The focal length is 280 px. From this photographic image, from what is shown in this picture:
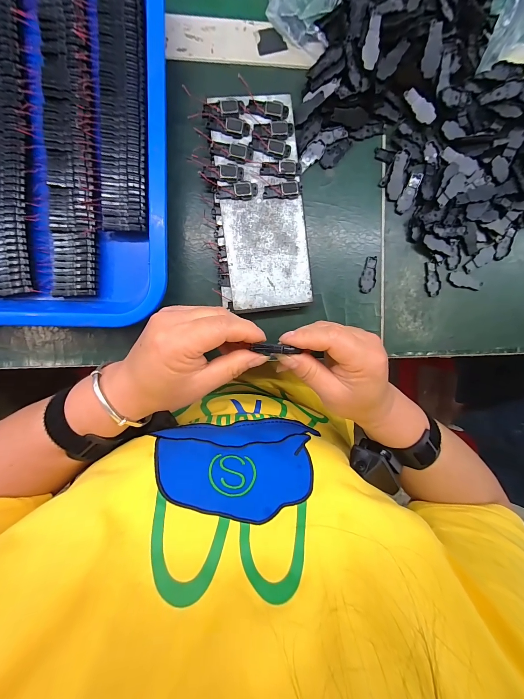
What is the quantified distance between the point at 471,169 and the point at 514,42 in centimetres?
13.9

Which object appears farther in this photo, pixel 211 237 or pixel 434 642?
pixel 211 237

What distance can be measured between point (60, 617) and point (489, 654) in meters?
0.24

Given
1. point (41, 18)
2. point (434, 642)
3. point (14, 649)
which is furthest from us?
point (41, 18)

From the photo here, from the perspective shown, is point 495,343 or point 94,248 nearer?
point 94,248

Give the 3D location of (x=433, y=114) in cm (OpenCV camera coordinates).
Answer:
(17.5, -23.9, 27.5)

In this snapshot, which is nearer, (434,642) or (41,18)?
(434,642)

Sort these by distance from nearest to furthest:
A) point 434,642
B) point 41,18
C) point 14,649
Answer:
point 14,649 < point 434,642 < point 41,18

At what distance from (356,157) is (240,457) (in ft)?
1.04

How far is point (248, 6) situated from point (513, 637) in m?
0.56

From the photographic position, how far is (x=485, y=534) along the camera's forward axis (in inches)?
9.64

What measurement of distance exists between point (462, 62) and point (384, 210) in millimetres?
149

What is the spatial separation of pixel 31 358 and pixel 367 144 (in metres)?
0.45

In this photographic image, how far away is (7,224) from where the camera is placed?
249 mm

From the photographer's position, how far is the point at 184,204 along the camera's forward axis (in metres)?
0.28

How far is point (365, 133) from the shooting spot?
11.17 inches

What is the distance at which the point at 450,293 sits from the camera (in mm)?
302

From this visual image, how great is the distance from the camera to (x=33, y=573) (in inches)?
6.11

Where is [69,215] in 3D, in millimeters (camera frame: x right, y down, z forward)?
(-174, -121, 250)

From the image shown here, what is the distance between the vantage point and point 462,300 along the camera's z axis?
0.999ft

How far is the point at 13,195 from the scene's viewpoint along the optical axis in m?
0.25

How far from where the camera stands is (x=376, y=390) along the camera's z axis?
0.697 feet

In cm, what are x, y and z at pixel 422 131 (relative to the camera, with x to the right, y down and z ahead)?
(16.9, -22.9, 28.5)
